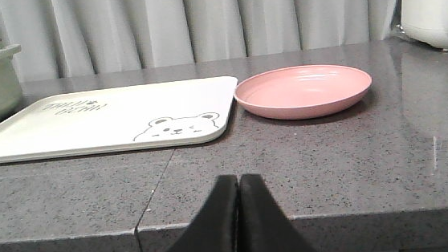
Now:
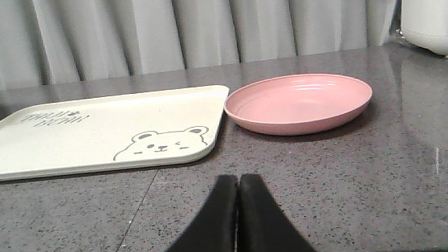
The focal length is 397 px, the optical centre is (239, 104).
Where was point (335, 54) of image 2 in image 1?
[338, 48]
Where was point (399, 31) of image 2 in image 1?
[399, 26]
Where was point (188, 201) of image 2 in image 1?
[203, 175]
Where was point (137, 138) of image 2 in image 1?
[154, 123]
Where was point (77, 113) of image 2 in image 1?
[95, 102]
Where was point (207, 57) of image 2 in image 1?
[215, 51]
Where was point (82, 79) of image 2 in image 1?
[96, 72]
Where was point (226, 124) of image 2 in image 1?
[236, 110]
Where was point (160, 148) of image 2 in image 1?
[175, 131]
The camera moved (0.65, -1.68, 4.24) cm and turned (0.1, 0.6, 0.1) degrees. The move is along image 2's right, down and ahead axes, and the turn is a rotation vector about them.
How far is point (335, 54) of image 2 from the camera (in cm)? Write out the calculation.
In image 1: (338, 48)
Lens distortion: small
Without the rotation = (338, 48) rotated by (-0.1, -0.6, -0.1) degrees = (333, 49)
Shift in y = 49 - 54 = -5 px, too small to triangulate
Depth: about 85.1 cm
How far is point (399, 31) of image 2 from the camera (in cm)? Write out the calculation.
In image 1: (399, 26)
Lens distortion: small
Without the rotation = (399, 26) rotated by (-0.1, -0.6, -0.1) degrees = (394, 27)
Shift in x = 394 - 399 = -5 px, too small to triangulate
Depth: about 84.2 cm
